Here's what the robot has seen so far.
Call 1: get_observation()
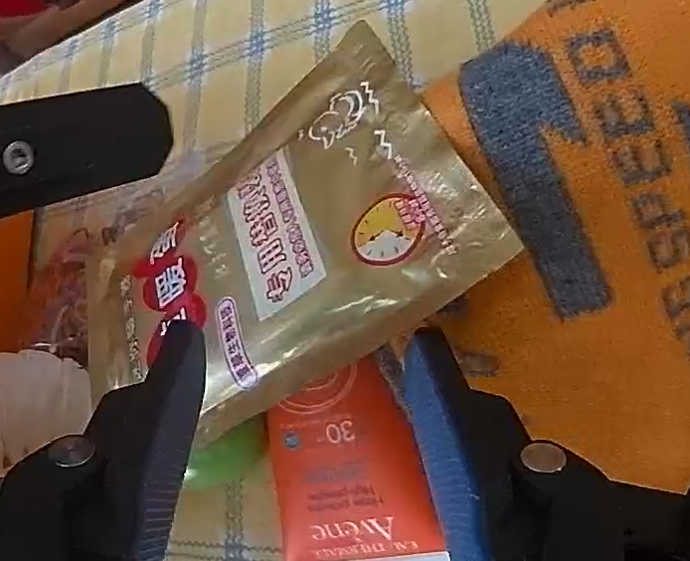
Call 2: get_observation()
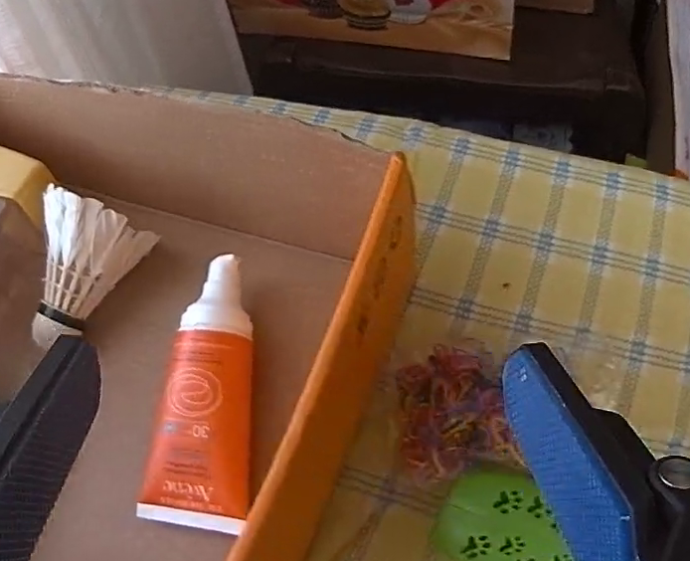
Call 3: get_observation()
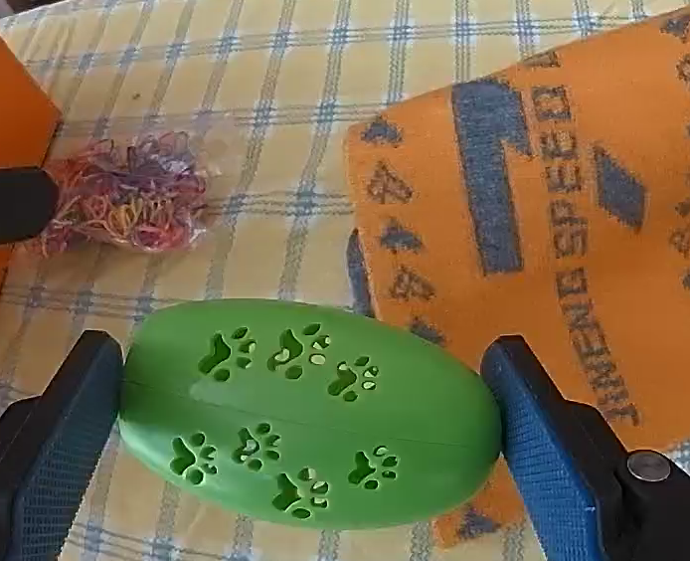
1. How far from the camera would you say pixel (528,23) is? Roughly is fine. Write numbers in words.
twenty-six centimetres
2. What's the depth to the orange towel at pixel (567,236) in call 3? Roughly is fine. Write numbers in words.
eighteen centimetres
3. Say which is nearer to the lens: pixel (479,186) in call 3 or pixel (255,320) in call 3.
pixel (255,320) in call 3
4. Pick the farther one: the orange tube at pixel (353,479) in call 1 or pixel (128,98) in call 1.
the orange tube at pixel (353,479) in call 1
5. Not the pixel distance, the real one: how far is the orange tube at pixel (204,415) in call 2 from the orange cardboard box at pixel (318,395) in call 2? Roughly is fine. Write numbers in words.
nine centimetres
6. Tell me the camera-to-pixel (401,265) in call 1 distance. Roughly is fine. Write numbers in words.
twelve centimetres
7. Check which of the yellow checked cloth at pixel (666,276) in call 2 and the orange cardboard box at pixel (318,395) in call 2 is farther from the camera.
the yellow checked cloth
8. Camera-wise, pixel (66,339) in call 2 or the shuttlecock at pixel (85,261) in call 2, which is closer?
pixel (66,339) in call 2
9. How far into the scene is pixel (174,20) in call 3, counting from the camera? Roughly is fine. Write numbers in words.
thirty centimetres
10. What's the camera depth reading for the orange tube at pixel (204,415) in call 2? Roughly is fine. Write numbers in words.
twenty-five centimetres
